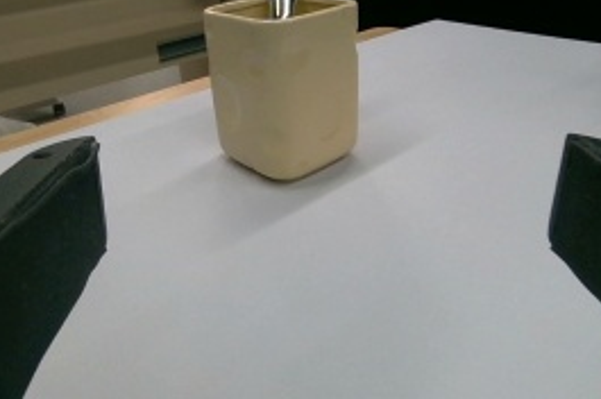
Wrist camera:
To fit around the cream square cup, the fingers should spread 9.8 cm.
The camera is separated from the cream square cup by 28.9 cm.
